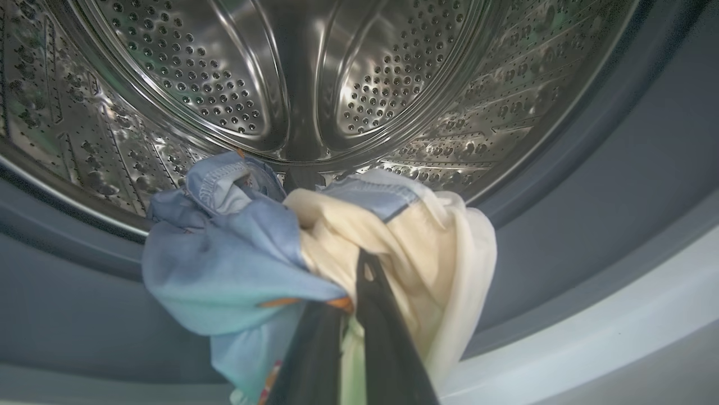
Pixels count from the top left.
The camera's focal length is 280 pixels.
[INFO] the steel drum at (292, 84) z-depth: 375 mm.
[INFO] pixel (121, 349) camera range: 101 mm.
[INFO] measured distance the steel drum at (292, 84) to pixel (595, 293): 379 mm.
